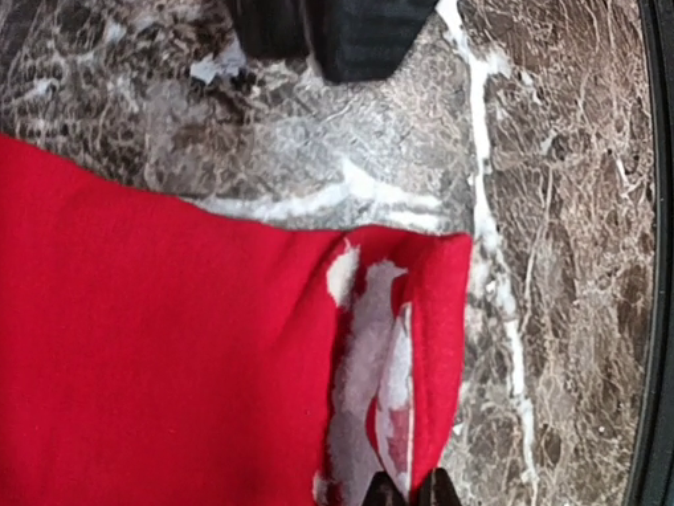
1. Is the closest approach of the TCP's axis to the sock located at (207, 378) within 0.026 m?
no
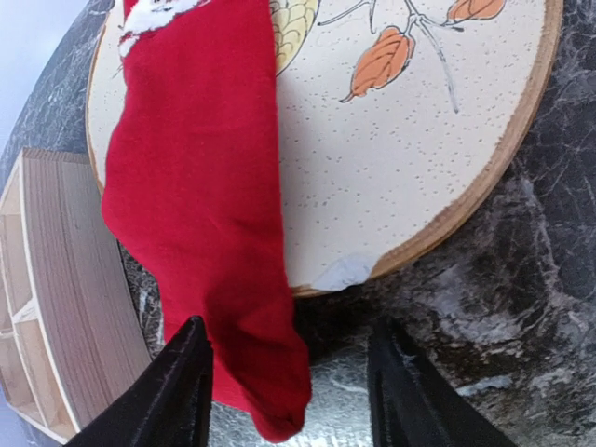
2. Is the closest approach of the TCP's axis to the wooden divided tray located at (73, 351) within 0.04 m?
no
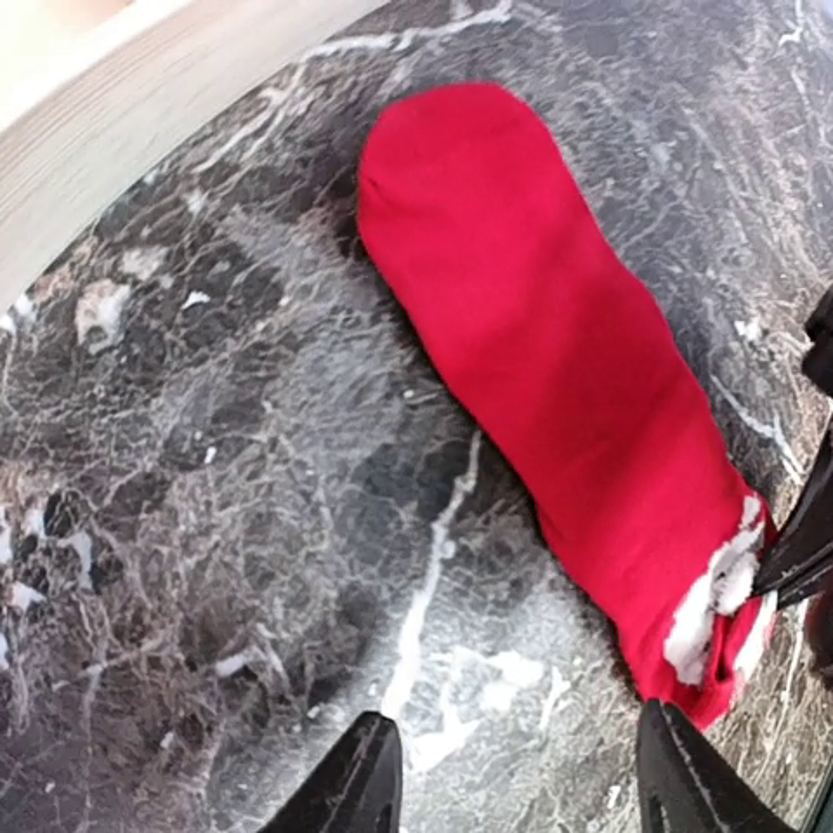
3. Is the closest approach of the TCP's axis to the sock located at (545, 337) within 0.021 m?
no
